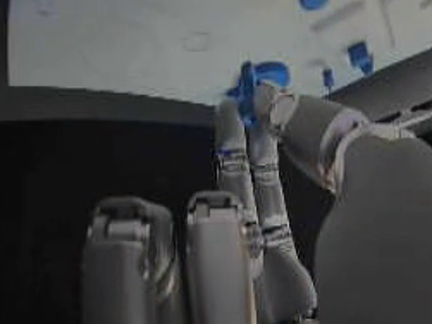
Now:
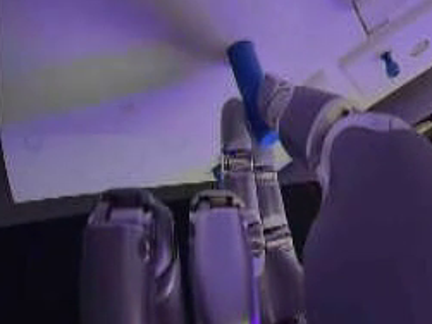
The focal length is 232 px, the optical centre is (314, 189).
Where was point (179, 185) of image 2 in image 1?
[191, 102]
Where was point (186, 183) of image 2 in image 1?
[198, 102]
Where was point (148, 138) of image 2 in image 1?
[173, 27]
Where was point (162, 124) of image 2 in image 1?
[192, 12]
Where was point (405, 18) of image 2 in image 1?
out of view
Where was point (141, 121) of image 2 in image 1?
[172, 0]
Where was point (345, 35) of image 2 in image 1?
out of view
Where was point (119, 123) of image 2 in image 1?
out of view
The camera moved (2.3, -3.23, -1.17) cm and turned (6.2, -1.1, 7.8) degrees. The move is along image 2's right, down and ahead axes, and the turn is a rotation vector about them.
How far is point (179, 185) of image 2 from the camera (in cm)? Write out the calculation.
Match in image 1: (191, 102)
Lens distortion: too large to triangulate
Depth by eye ≈ 27.9 cm
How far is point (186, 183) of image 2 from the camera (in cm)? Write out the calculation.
Match in image 1: (198, 102)
Lens distortion: too large to triangulate
Depth by eye ≈ 28.6 cm
